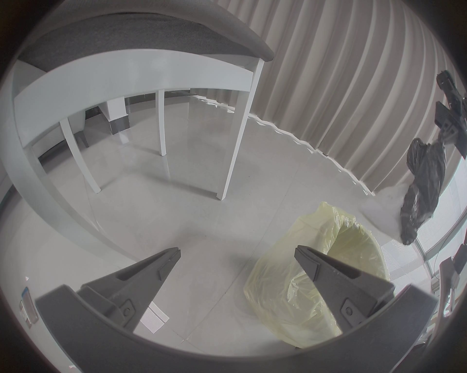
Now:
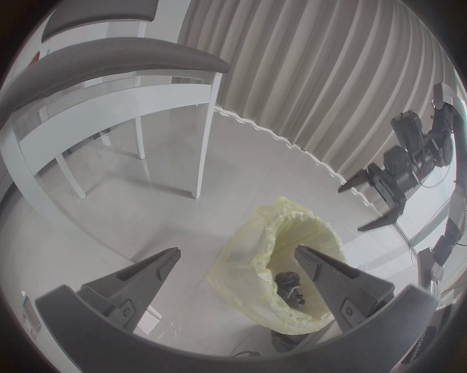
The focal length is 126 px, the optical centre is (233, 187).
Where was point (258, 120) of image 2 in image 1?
[280, 123]
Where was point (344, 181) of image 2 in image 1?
[366, 188]
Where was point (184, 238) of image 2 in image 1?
[207, 243]
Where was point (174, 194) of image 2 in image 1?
[197, 194]
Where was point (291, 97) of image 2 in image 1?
[314, 99]
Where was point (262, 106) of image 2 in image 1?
[284, 109]
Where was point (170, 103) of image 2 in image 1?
[216, 81]
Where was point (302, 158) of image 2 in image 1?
[325, 164]
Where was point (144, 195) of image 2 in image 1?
[164, 193]
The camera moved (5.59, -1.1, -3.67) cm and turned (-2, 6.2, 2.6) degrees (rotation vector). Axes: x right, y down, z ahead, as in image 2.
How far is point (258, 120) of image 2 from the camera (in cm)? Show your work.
In image 1: (280, 123)
Lens distortion: too large to triangulate
Depth by eye ≈ 123.2 cm
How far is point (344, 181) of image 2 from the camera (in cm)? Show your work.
In image 1: (366, 188)
Lens distortion: too large to triangulate
Depth by eye ≈ 110.8 cm
